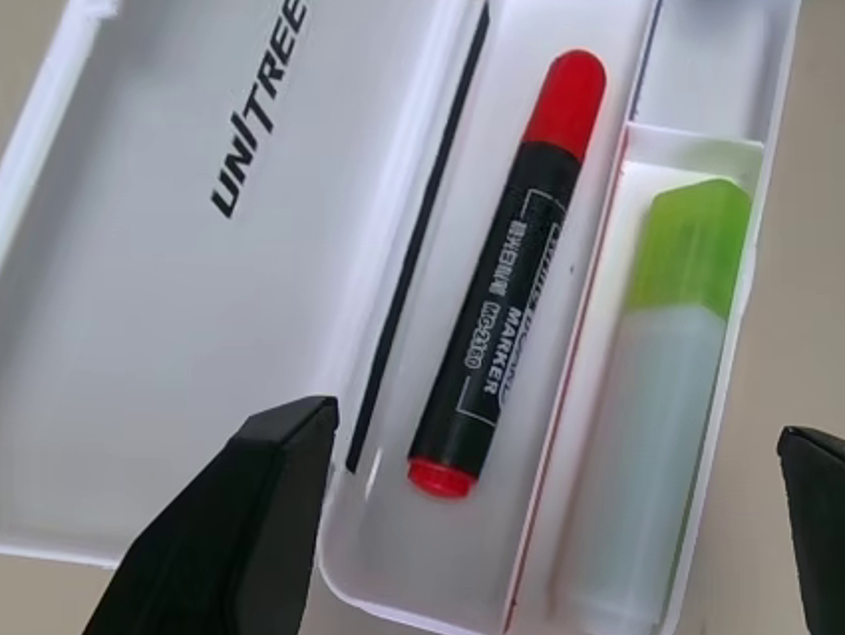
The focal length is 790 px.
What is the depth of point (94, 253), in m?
0.139
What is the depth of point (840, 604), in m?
0.100
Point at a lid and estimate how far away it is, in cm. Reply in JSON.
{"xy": [177, 269], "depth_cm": 15.5}
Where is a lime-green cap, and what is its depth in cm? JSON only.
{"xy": [694, 227], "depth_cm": 19.0}
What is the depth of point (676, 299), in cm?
18.6
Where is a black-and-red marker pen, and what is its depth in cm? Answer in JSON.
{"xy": [482, 357], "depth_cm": 19.0}
